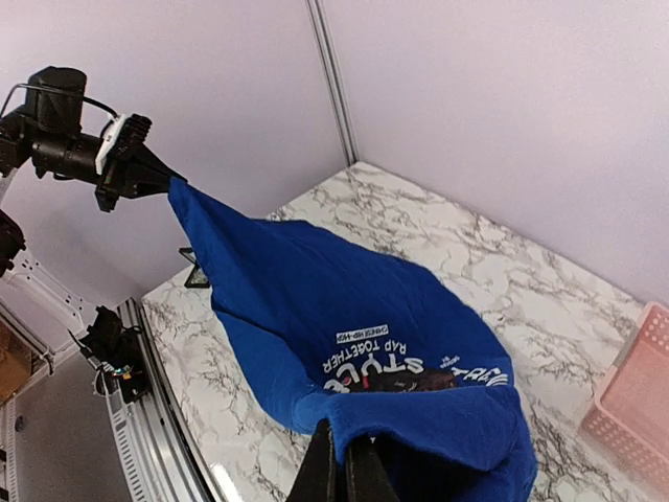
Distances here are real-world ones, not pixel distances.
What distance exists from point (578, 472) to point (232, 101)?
0.94 meters

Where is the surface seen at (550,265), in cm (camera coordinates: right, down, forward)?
(39.7, 2.9, 58.1)

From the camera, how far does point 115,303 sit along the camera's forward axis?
79.3 centimetres

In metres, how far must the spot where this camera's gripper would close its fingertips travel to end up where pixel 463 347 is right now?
0.45

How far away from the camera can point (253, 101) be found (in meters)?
0.79

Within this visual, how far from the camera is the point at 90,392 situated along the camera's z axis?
608 mm

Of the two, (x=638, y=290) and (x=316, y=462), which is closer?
(x=316, y=462)

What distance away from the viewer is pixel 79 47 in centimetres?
49.5

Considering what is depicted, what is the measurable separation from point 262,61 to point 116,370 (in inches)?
29.37

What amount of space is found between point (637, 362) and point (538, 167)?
1.203 feet

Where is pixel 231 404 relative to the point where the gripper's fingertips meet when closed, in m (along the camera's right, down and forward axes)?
(-0.172, 0.199, 0.436)

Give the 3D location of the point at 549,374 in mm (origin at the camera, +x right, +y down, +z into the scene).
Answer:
(313, 184, 439)

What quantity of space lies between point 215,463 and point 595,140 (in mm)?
752

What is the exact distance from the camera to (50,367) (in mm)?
686

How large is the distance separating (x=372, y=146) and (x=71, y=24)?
788 millimetres

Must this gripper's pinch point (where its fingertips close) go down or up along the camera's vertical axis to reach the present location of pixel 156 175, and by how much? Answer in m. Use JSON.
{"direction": "up", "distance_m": 0.141}

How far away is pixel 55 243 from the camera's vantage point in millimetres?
637

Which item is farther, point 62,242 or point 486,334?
point 62,242

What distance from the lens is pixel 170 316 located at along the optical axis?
71.2 cm

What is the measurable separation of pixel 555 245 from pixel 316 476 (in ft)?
2.24

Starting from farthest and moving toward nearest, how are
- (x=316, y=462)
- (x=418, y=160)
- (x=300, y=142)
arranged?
(x=300, y=142), (x=418, y=160), (x=316, y=462)

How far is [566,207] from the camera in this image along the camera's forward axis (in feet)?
1.75

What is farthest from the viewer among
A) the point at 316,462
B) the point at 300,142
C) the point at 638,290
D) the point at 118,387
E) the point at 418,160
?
the point at 300,142

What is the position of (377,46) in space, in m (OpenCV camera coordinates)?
(0.091, -0.444, 0.692)

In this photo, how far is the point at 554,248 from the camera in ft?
1.97

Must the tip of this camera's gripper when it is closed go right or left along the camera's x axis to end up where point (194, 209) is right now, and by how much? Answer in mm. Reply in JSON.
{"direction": "left", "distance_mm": 158}

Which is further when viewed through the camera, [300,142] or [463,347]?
[300,142]
